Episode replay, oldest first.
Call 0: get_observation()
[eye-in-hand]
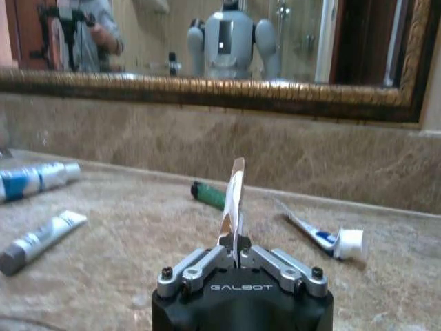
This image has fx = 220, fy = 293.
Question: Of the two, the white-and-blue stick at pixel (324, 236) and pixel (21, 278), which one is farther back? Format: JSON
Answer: {"result": "white-and-blue stick at pixel (324, 236)"}

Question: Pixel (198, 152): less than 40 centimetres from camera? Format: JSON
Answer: {"result": false}

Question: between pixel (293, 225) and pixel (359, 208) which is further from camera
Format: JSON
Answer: {"result": "pixel (359, 208)"}

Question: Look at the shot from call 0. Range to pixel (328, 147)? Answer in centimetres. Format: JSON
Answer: {"result_cm": 46.7}

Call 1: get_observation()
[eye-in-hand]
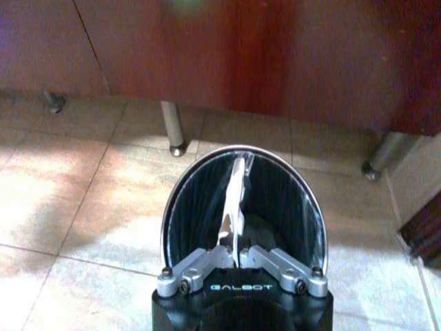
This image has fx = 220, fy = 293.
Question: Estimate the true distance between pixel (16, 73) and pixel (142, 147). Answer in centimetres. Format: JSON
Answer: {"result_cm": 33.5}

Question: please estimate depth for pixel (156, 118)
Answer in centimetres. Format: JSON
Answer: {"result_cm": 80.5}

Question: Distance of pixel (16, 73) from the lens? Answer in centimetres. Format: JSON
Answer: {"result_cm": 56.2}

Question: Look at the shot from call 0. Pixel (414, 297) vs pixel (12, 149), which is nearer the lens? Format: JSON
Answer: {"result": "pixel (414, 297)"}

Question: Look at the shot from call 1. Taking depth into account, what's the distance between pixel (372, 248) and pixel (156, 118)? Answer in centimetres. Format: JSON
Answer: {"result_cm": 72.5}

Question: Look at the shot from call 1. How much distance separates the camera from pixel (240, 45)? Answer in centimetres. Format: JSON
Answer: {"result_cm": 43.1}

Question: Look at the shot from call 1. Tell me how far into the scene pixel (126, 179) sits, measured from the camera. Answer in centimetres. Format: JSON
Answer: {"result_cm": 68.9}

